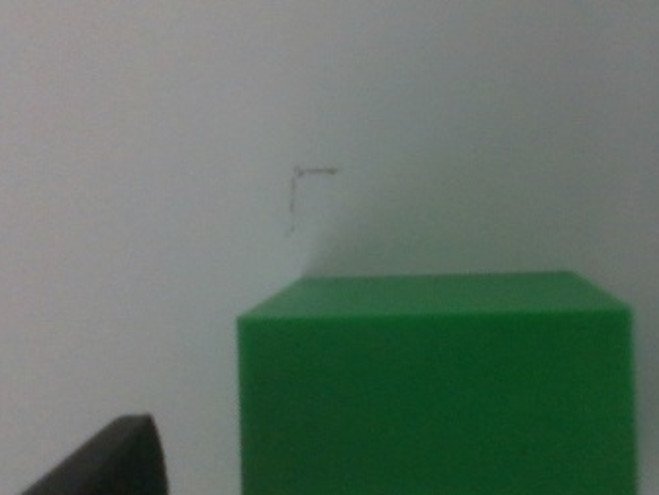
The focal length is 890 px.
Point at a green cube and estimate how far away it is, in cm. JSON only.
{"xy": [440, 482], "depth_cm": 10.3}
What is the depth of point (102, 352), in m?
0.158
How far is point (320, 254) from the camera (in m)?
0.156
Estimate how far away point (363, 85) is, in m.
0.155
